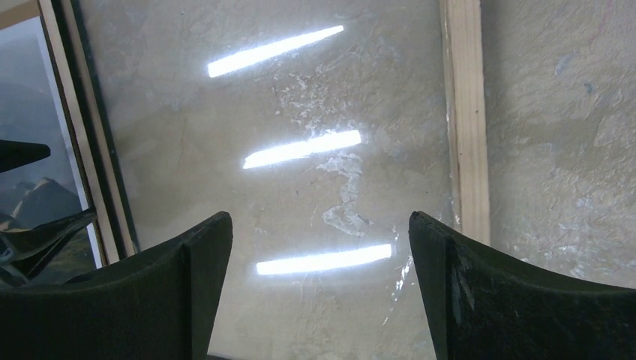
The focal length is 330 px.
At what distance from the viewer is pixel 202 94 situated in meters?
0.255

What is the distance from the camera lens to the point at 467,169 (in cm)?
19.4

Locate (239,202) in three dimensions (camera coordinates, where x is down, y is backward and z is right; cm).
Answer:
(1.3, -26.4, -6.8)

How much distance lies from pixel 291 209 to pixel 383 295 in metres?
0.092

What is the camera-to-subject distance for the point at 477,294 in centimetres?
8.4

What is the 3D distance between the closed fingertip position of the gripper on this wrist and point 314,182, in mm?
87

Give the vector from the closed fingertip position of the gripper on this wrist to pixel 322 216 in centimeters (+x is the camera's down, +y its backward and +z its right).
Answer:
(0.7, -8.8, 0.1)

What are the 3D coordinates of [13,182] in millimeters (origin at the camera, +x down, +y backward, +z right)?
(-4, -384, -371)

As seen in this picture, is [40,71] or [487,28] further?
[40,71]

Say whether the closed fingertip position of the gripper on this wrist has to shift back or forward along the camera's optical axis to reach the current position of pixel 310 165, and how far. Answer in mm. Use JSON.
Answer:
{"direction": "forward", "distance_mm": 83}

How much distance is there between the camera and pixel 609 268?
178mm

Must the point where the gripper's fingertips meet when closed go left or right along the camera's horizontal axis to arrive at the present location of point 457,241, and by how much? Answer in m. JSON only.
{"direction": "right", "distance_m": 0.044}

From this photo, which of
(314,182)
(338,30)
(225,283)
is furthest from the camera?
(225,283)

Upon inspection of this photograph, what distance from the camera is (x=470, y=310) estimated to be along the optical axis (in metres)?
0.088

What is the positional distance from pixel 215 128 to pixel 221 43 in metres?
0.064

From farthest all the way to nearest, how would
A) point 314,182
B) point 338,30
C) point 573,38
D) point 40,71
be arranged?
point 40,71 → point 314,182 → point 338,30 → point 573,38

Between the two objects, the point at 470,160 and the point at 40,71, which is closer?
the point at 470,160

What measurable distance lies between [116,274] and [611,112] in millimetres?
221

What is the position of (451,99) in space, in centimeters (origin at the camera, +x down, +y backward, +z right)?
(-5.0, -18.9, 7.4)

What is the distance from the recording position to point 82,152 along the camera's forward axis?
0.314 meters

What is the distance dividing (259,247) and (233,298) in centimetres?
6.3

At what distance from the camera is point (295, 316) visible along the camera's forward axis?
10.54 inches

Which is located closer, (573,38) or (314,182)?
(573,38)

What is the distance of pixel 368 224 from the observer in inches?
8.90

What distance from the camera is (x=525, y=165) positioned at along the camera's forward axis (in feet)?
0.599

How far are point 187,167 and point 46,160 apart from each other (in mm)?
199

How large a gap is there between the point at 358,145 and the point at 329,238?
0.237 ft
